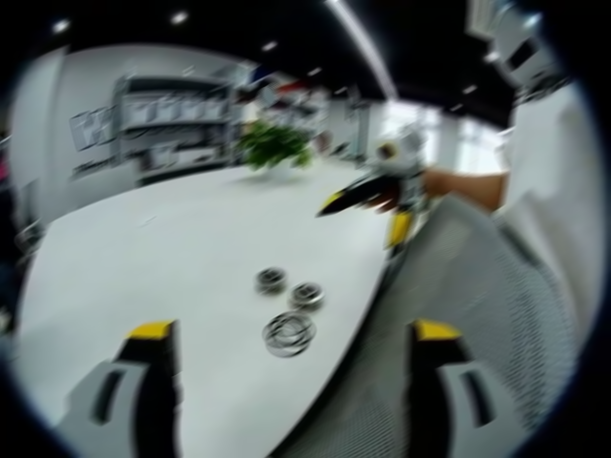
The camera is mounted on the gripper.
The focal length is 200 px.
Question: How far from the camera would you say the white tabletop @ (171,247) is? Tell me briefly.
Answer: 366 millimetres, roughly.

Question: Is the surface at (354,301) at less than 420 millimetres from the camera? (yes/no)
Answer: yes

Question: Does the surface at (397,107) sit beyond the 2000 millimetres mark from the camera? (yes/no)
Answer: yes

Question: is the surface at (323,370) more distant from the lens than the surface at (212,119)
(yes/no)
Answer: no

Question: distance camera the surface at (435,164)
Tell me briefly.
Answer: It's roughly 4366 millimetres from the lens.

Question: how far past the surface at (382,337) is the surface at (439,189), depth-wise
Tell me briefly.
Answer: It's 84 millimetres farther away.

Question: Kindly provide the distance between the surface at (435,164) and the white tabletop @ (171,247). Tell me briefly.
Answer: Roughly 5895 millimetres in a straight line.

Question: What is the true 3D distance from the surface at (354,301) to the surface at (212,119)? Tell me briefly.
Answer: Best guess: 2537 millimetres.

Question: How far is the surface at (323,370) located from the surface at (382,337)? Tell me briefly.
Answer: About 85 millimetres, straight-line.

